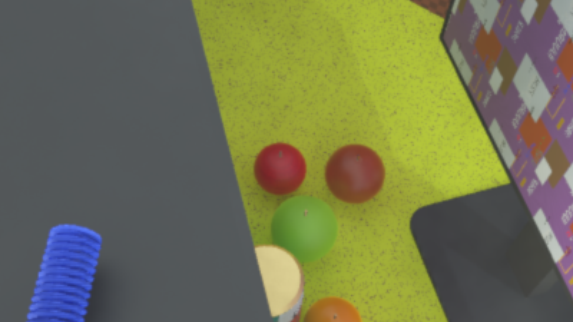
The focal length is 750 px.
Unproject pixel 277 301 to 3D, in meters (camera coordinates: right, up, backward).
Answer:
(-0.009, -0.132, -0.702)

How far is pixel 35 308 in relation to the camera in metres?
0.214

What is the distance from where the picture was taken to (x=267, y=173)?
2.759 feet

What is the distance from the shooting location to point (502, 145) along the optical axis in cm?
76.1

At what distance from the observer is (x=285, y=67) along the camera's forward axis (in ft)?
3.197

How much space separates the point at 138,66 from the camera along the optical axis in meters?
0.280

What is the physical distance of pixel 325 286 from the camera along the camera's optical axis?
32.54 inches

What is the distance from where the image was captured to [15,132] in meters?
0.265

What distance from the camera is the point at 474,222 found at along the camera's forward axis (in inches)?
33.82

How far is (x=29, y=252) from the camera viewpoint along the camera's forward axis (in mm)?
243
